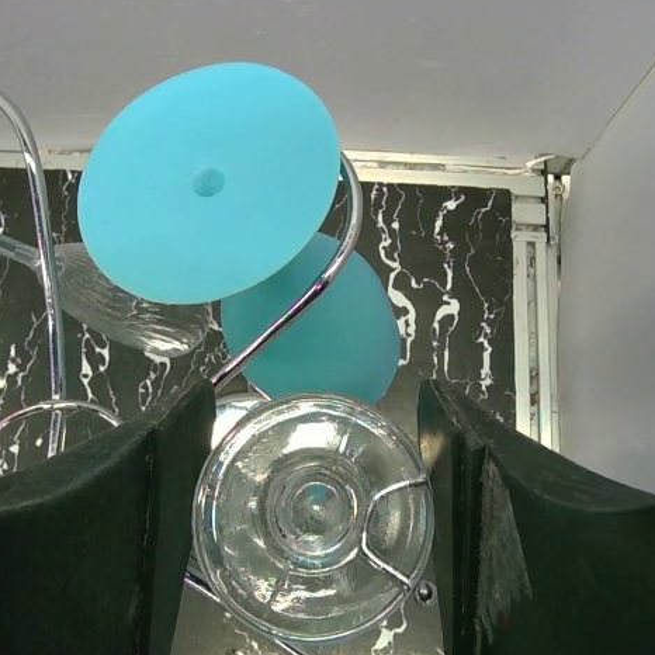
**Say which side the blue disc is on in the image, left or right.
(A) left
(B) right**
(A) left

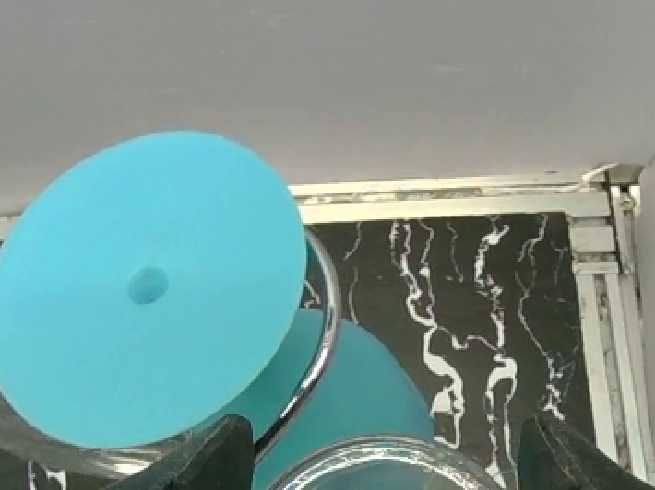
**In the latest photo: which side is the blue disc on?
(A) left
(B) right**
(A) left

